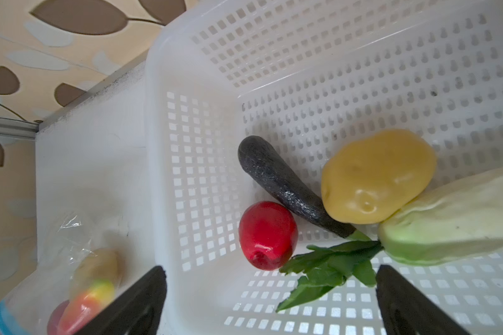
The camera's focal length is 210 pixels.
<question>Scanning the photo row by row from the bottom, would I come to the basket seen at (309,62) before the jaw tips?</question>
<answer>No.</answer>
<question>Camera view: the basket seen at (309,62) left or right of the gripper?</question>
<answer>Right!</answer>
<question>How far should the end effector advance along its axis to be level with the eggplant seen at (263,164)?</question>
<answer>Around 13 centimeters forward.</answer>
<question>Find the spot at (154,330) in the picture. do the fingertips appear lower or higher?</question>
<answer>In the picture, the fingertips appear higher than the spot at (154,330).</answer>
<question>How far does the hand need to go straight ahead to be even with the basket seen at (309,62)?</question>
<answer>I'd say 20 centimeters.</answer>
